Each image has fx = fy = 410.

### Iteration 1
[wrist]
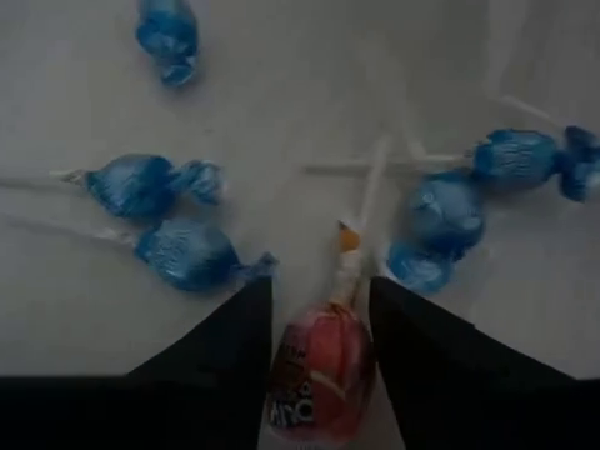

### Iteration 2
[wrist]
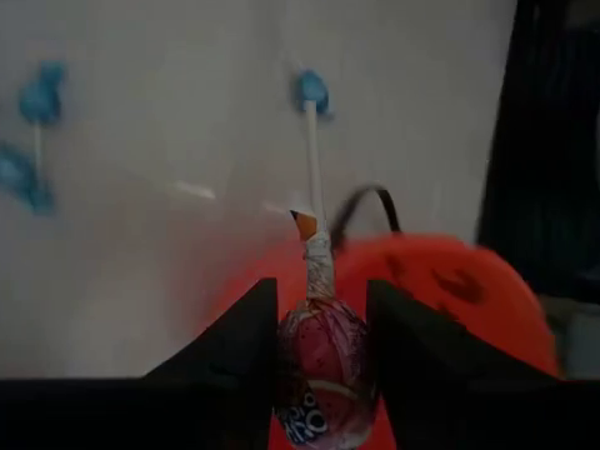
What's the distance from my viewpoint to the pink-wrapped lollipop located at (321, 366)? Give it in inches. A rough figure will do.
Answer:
3in
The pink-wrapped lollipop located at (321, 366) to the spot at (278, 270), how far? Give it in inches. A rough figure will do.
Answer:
8in
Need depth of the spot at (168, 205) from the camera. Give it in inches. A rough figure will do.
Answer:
10in
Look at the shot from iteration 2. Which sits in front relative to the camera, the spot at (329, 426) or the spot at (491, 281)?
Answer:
The spot at (329, 426)
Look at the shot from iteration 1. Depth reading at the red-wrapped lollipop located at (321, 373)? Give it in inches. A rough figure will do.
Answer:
4in
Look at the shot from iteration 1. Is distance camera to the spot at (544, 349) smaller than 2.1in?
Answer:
Nope
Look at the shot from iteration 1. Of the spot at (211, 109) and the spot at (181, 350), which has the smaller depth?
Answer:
The spot at (181, 350)
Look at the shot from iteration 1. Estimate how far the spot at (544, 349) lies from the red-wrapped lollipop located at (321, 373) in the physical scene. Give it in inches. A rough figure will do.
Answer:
3in
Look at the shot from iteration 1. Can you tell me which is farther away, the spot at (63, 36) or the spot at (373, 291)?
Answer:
The spot at (63, 36)
